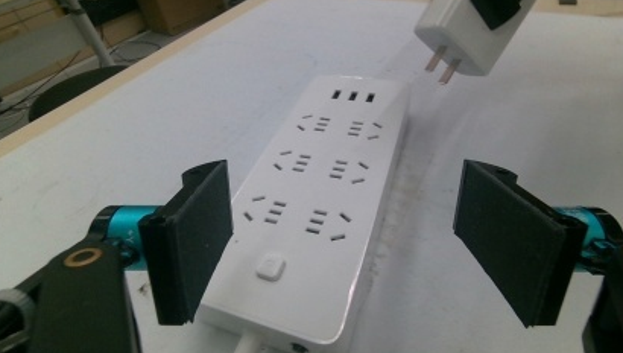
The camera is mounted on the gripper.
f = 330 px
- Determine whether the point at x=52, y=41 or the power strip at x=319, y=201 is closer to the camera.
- The power strip at x=319, y=201.
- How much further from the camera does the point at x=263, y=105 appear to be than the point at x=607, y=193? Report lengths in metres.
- Approx. 0.118 metres.
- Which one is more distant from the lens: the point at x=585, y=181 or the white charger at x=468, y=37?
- The point at x=585, y=181.
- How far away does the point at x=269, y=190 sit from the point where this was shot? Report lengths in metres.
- Approx. 0.202 metres.
